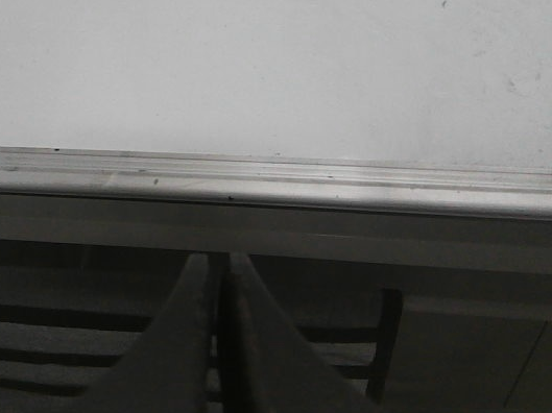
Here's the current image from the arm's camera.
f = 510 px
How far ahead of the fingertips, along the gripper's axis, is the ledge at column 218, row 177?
10.9 centimeters
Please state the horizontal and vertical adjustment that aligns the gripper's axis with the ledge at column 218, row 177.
Right: 0.2 centimeters / down: 2.1 centimeters
